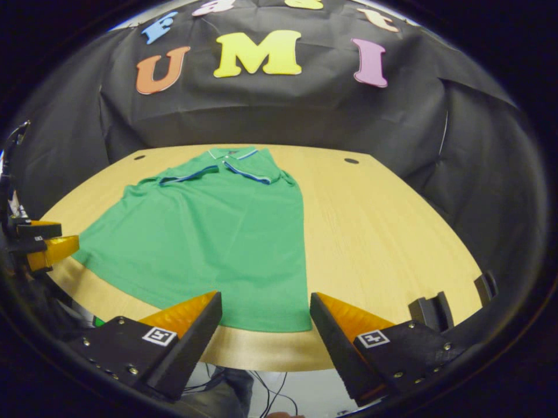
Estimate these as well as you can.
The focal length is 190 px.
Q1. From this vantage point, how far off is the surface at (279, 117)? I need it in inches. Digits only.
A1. 26.2

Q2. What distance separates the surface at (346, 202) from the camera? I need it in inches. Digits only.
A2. 14.2

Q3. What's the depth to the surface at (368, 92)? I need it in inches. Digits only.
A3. 22.0

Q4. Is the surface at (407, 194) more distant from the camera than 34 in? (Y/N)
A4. N.

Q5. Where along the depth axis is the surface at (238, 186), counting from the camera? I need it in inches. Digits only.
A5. 15.3

